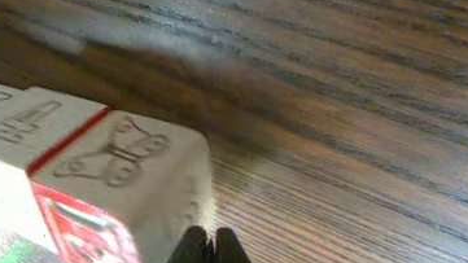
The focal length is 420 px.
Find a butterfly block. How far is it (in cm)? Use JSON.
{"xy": [123, 184], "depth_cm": 8.6}
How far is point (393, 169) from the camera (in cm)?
7.9
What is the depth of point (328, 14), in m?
0.071
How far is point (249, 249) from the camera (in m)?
0.114
